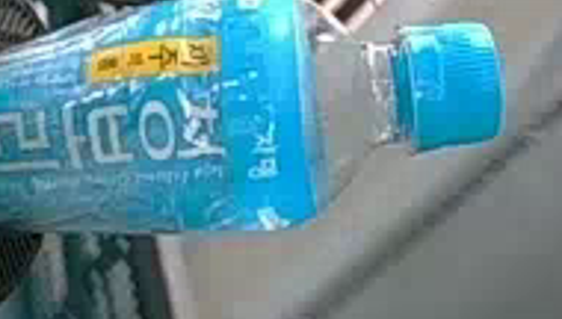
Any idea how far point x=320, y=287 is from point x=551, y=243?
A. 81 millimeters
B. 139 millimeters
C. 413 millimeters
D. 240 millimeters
B
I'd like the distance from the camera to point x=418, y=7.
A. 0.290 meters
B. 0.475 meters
A
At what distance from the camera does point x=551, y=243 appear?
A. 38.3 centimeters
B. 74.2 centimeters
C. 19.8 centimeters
A
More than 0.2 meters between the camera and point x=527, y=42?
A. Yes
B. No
A
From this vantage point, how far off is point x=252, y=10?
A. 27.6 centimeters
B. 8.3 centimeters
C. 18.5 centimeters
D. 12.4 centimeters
D
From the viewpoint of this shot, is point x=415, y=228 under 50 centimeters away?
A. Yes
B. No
A
